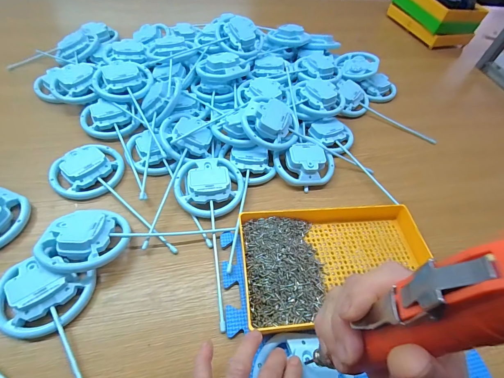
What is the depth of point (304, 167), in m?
0.45
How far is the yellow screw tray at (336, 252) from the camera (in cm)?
36.4
